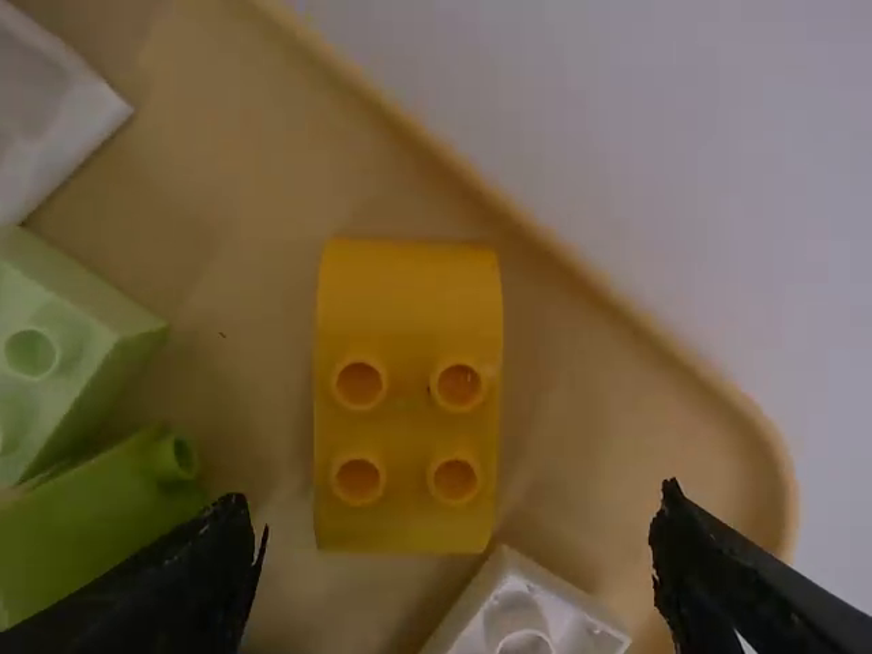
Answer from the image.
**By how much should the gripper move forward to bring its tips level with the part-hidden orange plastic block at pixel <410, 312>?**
1.2 centimetres more.

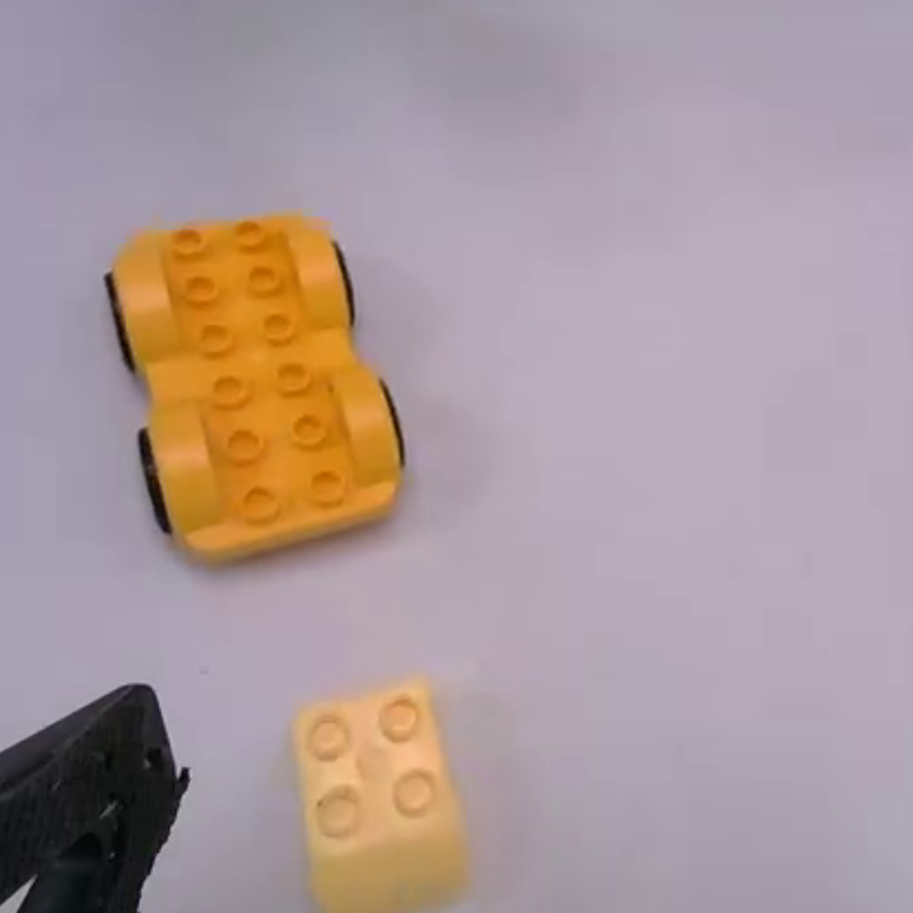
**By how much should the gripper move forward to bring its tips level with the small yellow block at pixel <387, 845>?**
5.4 centimetres more.

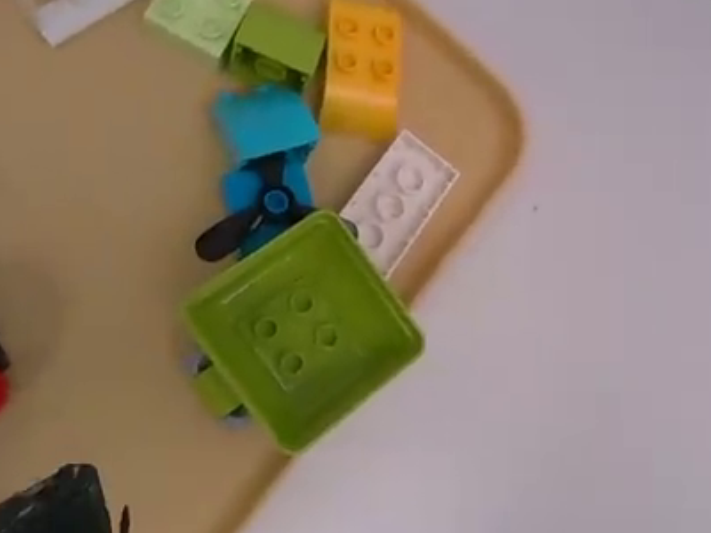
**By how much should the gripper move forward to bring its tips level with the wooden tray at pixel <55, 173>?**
18.1 centimetres more.

